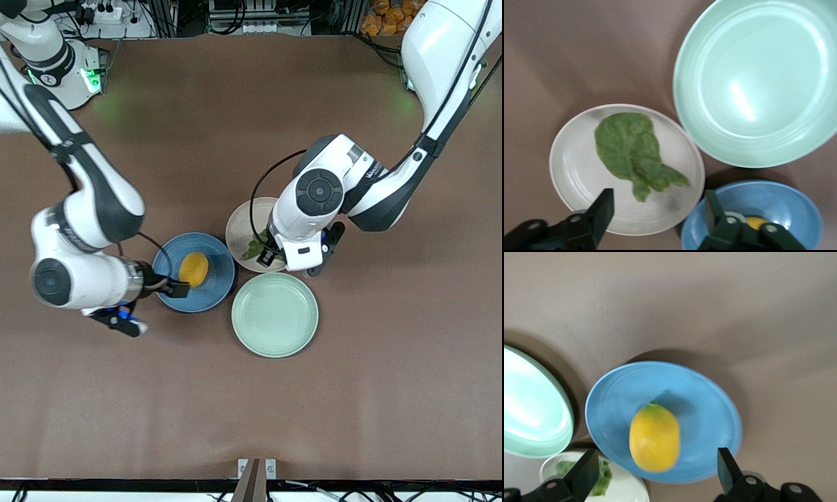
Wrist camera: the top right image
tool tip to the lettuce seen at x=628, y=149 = 9.8 cm.
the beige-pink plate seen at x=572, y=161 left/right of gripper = Left.
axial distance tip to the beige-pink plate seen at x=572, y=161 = 10.5 cm.
